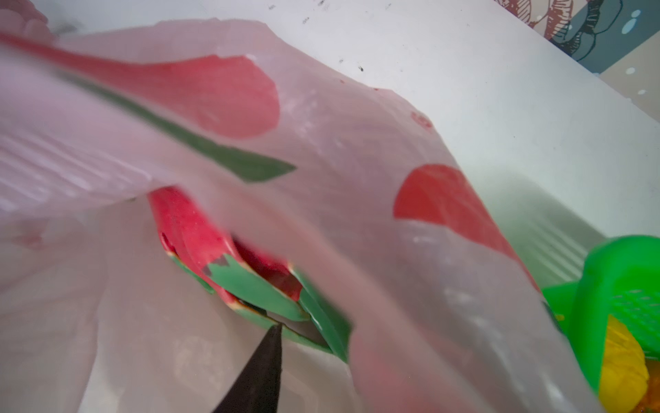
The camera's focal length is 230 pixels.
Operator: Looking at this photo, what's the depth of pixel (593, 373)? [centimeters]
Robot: 10.4 cm, roughly.
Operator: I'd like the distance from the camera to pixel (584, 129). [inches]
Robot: Estimated at 11.9 in.
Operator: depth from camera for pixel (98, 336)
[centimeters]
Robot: 15.5 cm from the camera.
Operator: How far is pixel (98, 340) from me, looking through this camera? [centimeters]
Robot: Pixel (98, 340) sits about 15.4 cm away.
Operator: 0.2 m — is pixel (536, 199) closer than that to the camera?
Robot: no
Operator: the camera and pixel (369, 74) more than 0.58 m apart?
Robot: no
